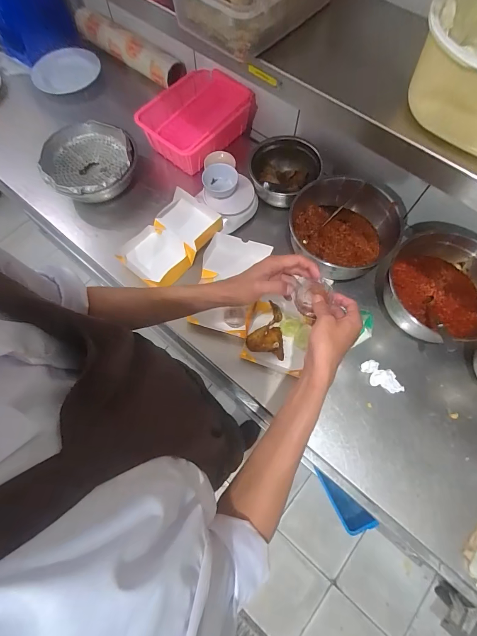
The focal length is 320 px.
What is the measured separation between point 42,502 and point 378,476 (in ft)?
2.28

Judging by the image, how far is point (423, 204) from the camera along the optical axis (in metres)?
0.84

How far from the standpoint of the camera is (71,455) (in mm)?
197

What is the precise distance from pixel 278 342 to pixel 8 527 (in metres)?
0.62

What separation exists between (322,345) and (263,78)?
431mm

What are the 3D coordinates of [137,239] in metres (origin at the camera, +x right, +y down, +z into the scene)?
(-0.275, -0.213, 0.867)

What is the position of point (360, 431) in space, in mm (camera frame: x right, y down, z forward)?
(269, 250, 705)

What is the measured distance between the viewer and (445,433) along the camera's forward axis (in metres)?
0.70

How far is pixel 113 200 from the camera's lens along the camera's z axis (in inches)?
36.88

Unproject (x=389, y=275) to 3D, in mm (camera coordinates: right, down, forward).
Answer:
(354, -99, 751)

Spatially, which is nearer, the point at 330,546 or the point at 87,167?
the point at 87,167

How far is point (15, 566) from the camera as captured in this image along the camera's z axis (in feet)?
0.49

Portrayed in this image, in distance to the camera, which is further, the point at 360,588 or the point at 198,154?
the point at 360,588

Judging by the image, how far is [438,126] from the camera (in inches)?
16.57

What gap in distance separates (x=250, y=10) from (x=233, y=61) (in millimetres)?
98

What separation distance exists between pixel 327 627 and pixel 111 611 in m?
1.62

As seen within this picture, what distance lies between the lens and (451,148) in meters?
0.42

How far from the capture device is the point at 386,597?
4.031 feet

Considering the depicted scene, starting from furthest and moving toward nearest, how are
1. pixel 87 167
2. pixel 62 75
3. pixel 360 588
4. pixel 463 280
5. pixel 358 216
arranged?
pixel 360 588 → pixel 62 75 → pixel 87 167 → pixel 358 216 → pixel 463 280

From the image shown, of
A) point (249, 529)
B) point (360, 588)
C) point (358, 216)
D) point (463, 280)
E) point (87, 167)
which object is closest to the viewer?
point (249, 529)

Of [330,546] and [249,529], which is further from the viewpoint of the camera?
[330,546]

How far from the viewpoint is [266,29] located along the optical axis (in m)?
0.48

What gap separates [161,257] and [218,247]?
0.512ft
